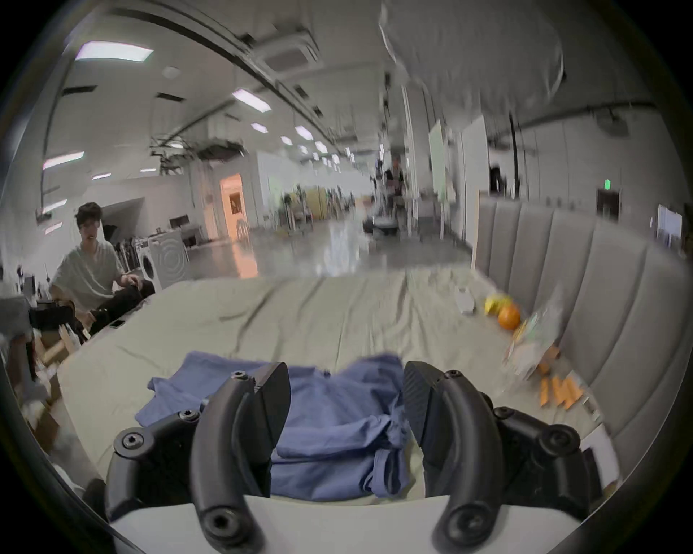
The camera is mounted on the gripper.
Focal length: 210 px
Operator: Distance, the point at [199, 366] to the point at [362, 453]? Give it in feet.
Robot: 1.6
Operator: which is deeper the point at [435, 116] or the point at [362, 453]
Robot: point at [435, 116]
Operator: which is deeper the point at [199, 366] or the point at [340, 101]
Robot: point at [340, 101]
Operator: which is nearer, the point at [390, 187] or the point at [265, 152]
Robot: point at [390, 187]
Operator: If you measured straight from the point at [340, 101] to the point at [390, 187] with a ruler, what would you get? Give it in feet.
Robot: 17.9
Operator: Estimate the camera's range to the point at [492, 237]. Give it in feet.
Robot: 2.3
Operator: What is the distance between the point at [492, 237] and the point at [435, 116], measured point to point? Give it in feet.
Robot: 19.9
